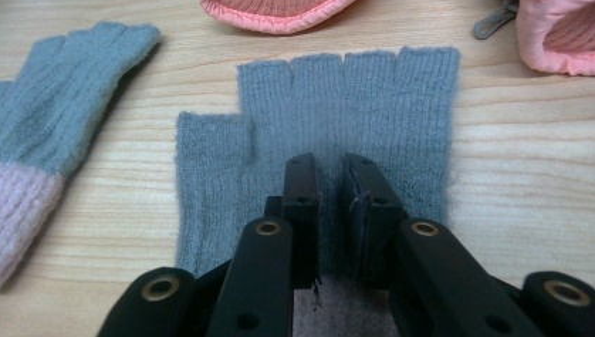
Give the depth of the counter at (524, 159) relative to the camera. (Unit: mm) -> about 112 millimeters
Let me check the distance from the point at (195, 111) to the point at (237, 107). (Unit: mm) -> about 24 millimeters
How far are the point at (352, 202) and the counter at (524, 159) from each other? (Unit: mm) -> about 75 millimeters
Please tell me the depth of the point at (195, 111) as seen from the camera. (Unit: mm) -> about 154 millimeters
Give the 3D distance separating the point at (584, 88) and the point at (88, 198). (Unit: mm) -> about 215 millimeters
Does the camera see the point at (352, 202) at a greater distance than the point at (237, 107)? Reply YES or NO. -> NO
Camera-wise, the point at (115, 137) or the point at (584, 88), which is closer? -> the point at (584, 88)
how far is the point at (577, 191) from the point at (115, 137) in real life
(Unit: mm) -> about 195 millimeters
